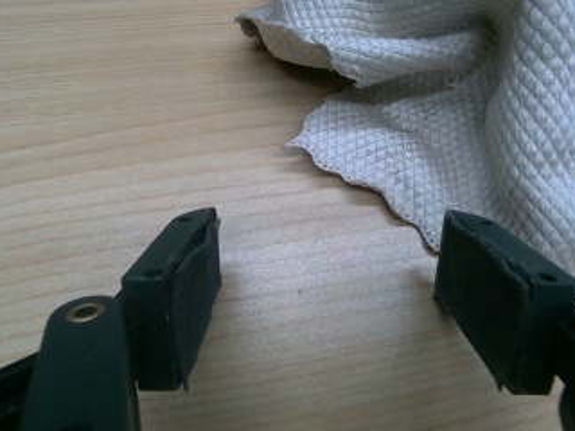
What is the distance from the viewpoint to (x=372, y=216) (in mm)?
118

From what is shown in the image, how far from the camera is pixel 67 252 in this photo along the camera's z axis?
11.3cm

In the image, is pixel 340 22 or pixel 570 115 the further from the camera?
pixel 340 22

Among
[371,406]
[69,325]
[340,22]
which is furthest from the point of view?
[340,22]

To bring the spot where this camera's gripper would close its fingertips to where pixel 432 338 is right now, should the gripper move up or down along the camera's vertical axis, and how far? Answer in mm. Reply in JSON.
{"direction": "down", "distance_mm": 24}

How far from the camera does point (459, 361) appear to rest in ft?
0.317

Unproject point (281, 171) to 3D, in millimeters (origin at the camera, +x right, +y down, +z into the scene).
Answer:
(-2, -14, 126)

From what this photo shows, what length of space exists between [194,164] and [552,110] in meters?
0.104

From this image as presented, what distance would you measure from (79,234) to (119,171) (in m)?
0.024

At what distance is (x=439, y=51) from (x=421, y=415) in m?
0.104

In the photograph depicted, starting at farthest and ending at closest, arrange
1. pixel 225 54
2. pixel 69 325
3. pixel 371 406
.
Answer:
1. pixel 225 54
2. pixel 371 406
3. pixel 69 325

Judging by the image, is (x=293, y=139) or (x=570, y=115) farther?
(x=293, y=139)

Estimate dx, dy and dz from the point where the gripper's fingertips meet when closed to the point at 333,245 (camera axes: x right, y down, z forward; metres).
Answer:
(0.002, 0.001, 0.000)

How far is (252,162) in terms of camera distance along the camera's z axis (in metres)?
0.128

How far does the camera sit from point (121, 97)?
14.4 centimetres

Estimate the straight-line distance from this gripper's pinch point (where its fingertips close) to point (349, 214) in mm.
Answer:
12

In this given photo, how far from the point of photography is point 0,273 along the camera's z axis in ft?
0.359

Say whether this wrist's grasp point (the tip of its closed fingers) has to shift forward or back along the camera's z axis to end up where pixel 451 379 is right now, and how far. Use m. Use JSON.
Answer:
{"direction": "back", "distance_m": 0.019}

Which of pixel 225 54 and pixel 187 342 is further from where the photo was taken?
pixel 225 54

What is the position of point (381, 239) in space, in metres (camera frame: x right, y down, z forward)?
(0.028, 0.007, 0.114)

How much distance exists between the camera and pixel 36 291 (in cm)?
10.7

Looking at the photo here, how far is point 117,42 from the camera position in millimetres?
160

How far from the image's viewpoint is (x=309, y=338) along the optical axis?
0.100m

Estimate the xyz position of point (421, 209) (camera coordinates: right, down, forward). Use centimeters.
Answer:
(4.1, -0.2, 11.9)

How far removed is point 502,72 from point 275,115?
72 mm

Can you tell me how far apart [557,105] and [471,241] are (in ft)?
0.173

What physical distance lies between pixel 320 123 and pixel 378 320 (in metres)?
0.070
